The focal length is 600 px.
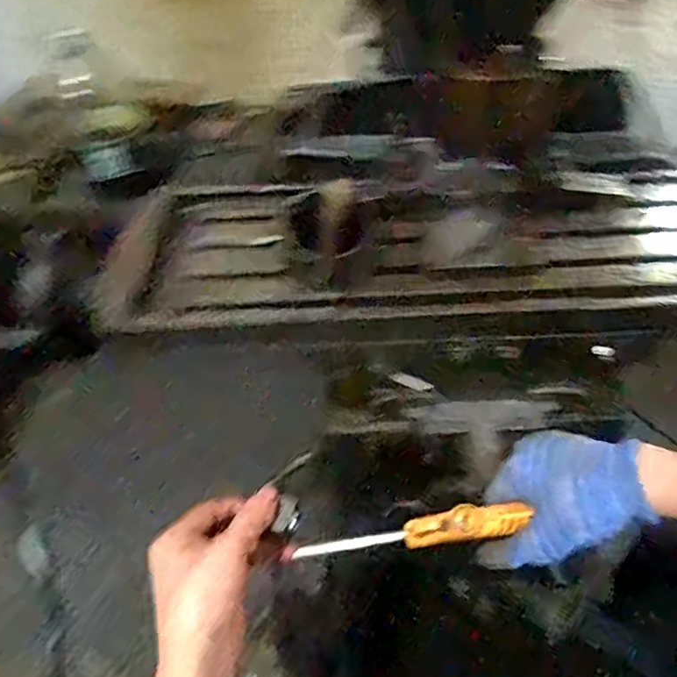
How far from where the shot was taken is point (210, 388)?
1.002 meters

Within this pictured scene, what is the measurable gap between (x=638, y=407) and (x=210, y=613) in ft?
1.761

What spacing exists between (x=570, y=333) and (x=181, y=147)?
127.9 centimetres

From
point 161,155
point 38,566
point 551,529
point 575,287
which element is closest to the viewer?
point 551,529

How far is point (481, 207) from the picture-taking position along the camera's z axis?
69.3 cm

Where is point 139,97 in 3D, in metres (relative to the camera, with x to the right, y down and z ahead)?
(-0.506, -0.623, 1.595)

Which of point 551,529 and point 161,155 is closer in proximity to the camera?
point 551,529

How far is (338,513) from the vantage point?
0.763 m

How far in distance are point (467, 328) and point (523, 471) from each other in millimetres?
275

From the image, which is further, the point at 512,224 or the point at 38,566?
the point at 38,566

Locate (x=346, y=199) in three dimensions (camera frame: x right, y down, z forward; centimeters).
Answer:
(1.0, -16.2, 69.2)

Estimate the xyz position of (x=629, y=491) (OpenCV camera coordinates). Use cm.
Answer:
(19.2, 10.2, 37.8)

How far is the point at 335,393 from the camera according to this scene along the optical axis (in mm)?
770

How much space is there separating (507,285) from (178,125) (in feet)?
4.071

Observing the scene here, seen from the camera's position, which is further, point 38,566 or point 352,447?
point 38,566

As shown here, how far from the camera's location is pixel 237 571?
40.7 centimetres

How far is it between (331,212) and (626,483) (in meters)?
0.444

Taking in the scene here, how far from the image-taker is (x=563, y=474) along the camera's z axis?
38.6 centimetres

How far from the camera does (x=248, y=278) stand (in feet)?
2.344

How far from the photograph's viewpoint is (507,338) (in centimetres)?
65.9

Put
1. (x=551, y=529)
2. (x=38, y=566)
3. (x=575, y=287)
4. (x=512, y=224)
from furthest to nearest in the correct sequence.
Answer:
(x=38, y=566) > (x=512, y=224) > (x=575, y=287) > (x=551, y=529)

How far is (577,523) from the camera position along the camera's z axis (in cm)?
36.9

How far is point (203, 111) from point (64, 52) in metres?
0.345
